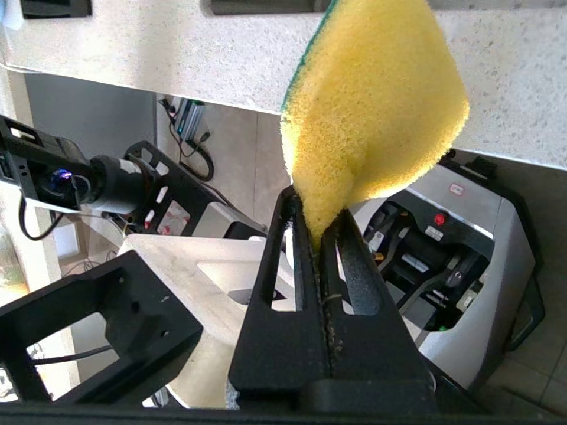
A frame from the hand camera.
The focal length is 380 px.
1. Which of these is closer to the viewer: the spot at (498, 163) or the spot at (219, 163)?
The spot at (498, 163).
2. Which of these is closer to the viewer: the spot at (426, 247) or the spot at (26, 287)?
The spot at (426, 247).
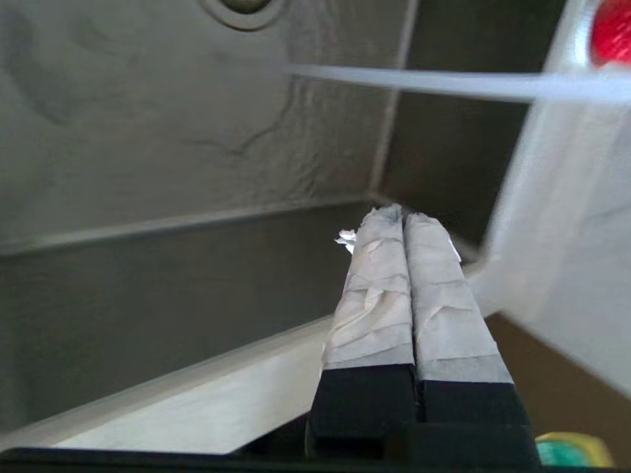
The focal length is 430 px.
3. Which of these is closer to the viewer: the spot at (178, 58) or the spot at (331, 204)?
The spot at (178, 58).
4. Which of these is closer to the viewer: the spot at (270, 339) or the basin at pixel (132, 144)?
The spot at (270, 339).
